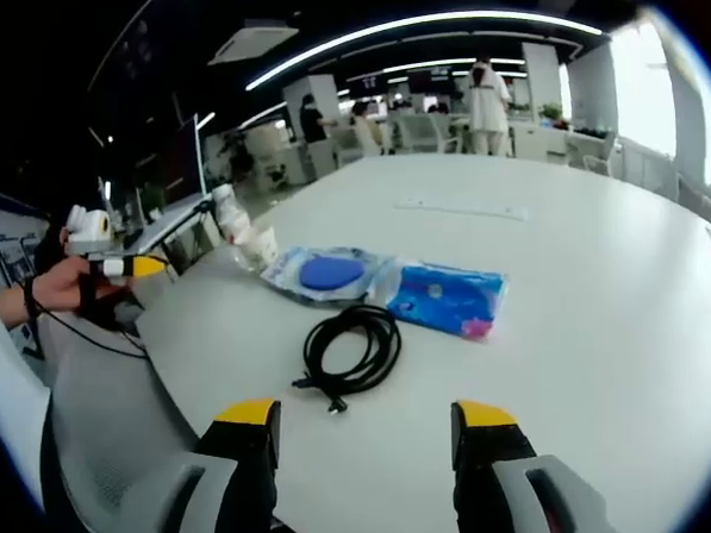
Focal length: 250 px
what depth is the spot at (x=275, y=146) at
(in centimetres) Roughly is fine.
Its depth is about 416 cm.
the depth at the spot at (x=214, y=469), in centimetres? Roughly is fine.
Close to 5 cm.
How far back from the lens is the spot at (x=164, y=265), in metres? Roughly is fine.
Somewhere near 0.30 m.
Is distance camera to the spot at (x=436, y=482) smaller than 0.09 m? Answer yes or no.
No
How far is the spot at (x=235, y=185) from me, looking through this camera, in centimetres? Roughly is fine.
The spot at (x=235, y=185) sits about 420 cm away.
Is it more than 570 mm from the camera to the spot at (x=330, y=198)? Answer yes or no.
Yes
